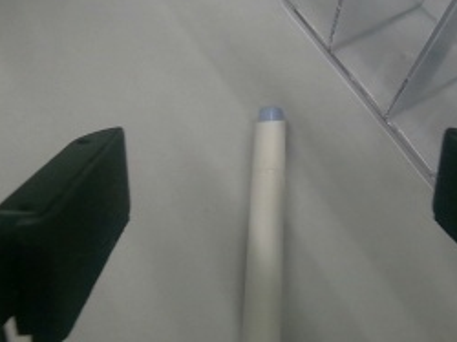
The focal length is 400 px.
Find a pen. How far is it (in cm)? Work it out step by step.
Location: (264, 214)
Opposite edges: (249, 224), (282, 225)
Size in pixels = √((282 - 249)² + (225 - 224)²) = 33 px
True size ≈ 1.2 cm
Depth = focal length · true size / size in pixels = 400 · 1.2 / 33 = 14.5 cm
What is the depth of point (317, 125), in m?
0.172
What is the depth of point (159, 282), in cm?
14.4
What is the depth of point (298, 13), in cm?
20.0
